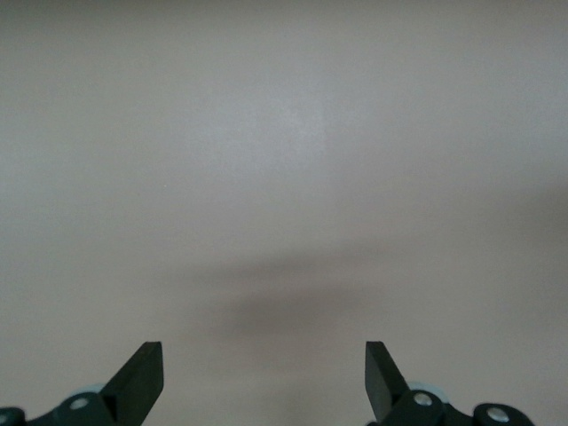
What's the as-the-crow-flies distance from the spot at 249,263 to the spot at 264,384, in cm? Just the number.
22.0
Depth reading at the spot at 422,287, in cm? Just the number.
58.4
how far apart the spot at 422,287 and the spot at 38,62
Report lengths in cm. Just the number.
72.2
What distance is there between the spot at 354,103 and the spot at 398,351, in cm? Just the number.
42.8
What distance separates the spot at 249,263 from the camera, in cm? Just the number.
57.7
